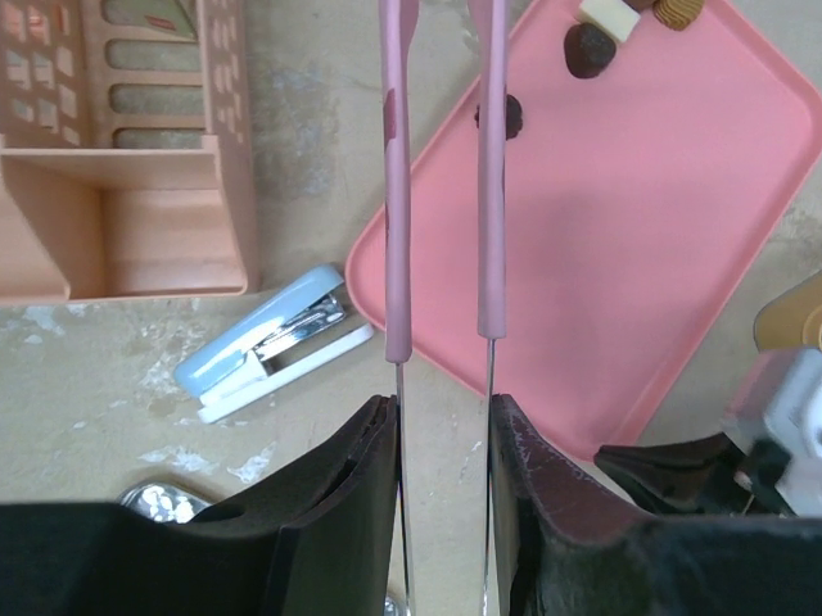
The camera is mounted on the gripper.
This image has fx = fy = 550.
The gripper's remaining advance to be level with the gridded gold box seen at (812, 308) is 16.0 cm.
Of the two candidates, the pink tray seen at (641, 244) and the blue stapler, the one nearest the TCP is the blue stapler.
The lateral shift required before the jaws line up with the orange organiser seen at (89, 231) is 19.3 cm left.
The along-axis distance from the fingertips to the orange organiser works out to 14.3 cm.
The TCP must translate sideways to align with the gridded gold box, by 22.7 cm right.
